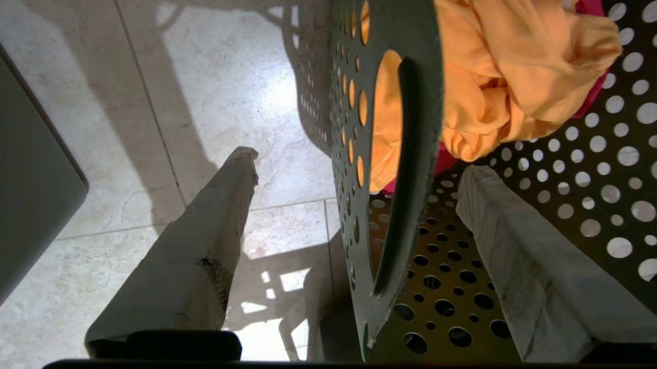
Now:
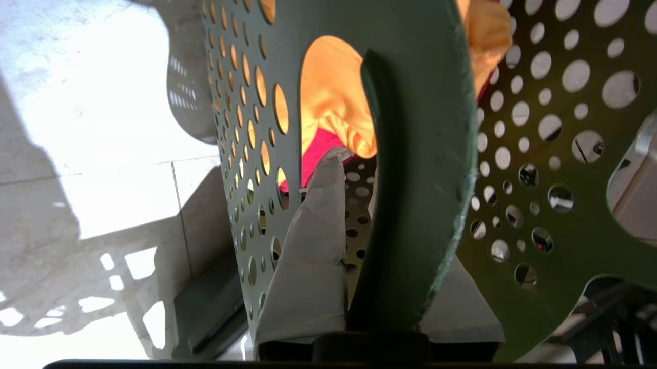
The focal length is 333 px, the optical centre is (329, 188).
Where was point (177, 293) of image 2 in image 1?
[322, 318]
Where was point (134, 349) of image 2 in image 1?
[282, 358]
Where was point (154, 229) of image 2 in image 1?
[306, 257]
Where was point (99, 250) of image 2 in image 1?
[261, 269]
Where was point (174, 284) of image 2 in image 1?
[319, 307]
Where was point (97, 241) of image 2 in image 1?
[260, 264]
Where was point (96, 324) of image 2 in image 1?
[255, 333]
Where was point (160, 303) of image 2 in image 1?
[305, 322]
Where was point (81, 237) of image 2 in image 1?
[248, 260]
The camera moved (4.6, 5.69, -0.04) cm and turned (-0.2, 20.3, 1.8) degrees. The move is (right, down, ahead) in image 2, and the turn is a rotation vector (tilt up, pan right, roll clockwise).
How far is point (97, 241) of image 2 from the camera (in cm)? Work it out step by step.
In image 1: (260, 264)
Lens distortion: small
Without the rotation = (260, 264) rotated by (0.2, -20.3, -1.8) degrees = (124, 279)
Parallax in y = 279 - 241 = 38 px
Pixels from centre = 279 - 188 = 91 px
Depth = (focal length · move down - pixels from centre · move ahead) / parallax = (333 · 5.69 - 91 · (-0.04)) / 38 = (1894.77 - (-3.64)) / 38 = 1898.41 / 38 = 50.0 cm
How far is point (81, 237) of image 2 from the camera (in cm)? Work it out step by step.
In image 1: (248, 260)
Lens distortion: small
Without the rotation = (248, 260) rotated by (0.2, -20.3, -1.8) degrees = (108, 276)
Parallax in y = 276 - 237 = 39 px
Pixels from centre = 276 - 188 = 88 px
Depth = (focal length · move down - pixels from centre · move ahead) / parallax = (333 · 5.69 - 88 · (-0.04)) / 39 = (1894.77 - (-3.52)) / 39 = 1898.29 / 39 = 48.7 cm
